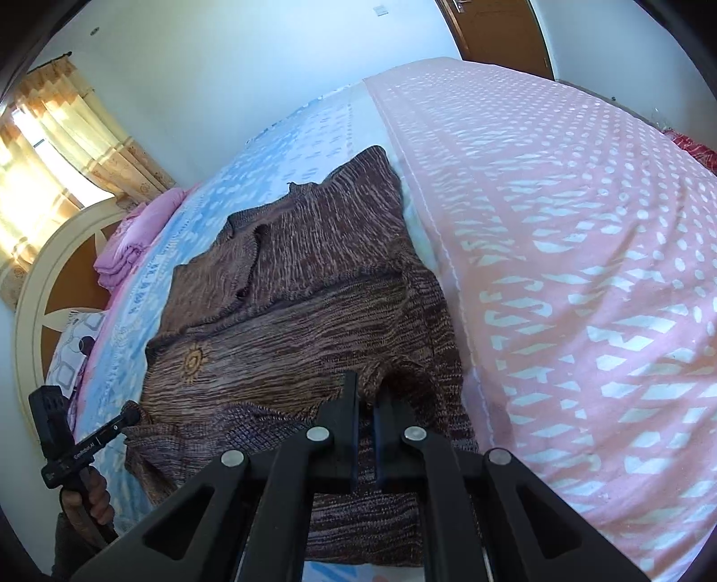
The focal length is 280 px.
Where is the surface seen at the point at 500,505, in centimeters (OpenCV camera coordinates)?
(3.3, 4.7, 4.7)

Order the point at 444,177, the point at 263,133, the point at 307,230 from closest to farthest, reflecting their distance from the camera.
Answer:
the point at 444,177 < the point at 307,230 < the point at 263,133

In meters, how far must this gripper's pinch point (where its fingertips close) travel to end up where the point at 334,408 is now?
0.038

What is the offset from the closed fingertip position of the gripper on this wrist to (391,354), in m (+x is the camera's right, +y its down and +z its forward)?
(0.016, -0.011, 0.022)

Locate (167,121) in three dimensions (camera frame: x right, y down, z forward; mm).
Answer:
(-1735, -1676, 1559)

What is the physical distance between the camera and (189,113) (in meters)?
1.572

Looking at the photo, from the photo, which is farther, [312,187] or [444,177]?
[312,187]

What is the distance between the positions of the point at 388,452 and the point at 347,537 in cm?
6.1

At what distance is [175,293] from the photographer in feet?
1.224

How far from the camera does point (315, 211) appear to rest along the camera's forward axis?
28.8cm

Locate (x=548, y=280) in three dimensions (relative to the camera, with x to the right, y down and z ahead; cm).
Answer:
(10.8, -1.6, 13.1)

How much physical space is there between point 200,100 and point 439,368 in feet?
8.695

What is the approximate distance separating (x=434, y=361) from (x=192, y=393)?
22.7 cm

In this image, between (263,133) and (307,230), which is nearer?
(307,230)

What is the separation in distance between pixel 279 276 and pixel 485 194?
195 millimetres

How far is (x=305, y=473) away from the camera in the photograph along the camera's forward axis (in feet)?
0.201

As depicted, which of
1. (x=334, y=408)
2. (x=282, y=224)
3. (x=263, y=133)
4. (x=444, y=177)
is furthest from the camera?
(x=263, y=133)

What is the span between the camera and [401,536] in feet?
0.273

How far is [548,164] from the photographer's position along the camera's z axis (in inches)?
7.00

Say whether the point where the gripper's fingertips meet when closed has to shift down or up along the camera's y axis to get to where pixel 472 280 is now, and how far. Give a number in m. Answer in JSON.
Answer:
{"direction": "up", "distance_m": 0.054}

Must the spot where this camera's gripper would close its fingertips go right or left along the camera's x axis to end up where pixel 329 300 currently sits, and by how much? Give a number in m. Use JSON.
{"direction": "left", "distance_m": 0.025}

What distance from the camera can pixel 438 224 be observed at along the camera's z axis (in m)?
0.198

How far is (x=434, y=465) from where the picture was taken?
0.062m

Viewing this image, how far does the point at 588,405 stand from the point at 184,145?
113.10 inches

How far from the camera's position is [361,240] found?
0.218 m

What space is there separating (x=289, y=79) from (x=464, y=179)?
87.92 inches
